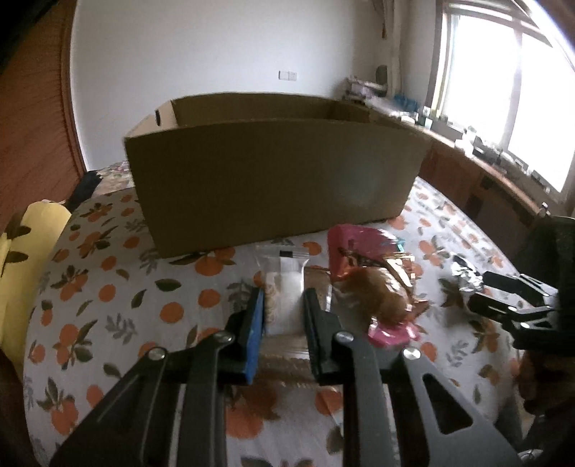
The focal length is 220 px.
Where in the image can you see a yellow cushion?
(22, 269)

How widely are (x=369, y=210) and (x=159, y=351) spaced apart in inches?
9.85

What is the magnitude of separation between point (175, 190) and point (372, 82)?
8.421 ft

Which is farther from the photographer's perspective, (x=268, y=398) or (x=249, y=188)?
(x=249, y=188)

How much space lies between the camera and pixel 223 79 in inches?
56.58

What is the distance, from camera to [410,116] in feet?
4.492

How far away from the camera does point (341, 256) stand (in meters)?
0.171

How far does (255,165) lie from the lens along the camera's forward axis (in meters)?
0.163

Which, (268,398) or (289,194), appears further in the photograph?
(289,194)

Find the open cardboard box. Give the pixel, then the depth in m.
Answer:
(273, 187), 0.183 m

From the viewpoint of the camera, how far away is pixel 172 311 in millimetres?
156

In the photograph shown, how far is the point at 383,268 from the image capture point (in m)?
0.171

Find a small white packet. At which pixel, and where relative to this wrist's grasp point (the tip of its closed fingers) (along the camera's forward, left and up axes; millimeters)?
[286, 284], offset (-8, -1, 9)

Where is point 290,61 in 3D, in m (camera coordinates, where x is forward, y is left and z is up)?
(1.499, -0.049, 1.568)

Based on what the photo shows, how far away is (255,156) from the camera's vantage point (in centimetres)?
15.7

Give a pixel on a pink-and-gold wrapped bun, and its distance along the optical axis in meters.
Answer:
[381,295], 0.149 meters

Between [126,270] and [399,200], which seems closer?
[126,270]

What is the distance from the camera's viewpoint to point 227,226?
197mm

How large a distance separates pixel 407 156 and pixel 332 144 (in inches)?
4.19

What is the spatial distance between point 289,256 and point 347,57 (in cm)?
238.4

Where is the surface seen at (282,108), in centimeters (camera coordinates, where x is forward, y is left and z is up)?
(34.5, 0.5, 23.0)
